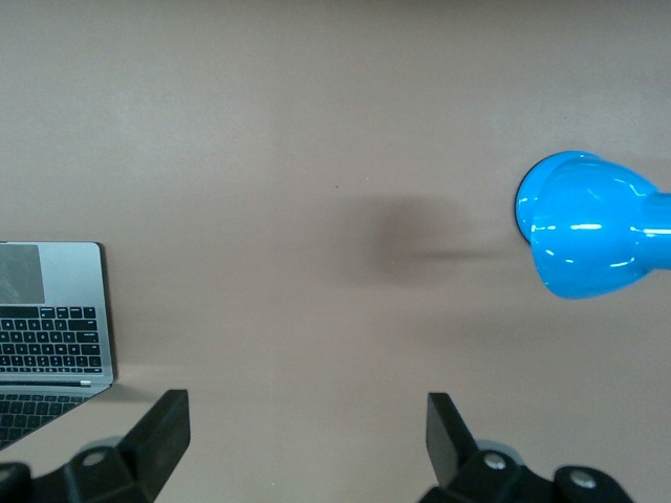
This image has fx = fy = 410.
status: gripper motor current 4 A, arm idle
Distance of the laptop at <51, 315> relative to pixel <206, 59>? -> 416 mm or so.
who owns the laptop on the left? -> The photo doesn't show who owns it, so I can't tell.
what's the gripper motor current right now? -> 4 A
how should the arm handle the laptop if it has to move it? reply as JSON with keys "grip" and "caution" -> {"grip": "hold the base by its edge, gently and level", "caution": "don't press on the keys or lift it by the screen"}
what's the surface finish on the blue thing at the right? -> smooth and glossy
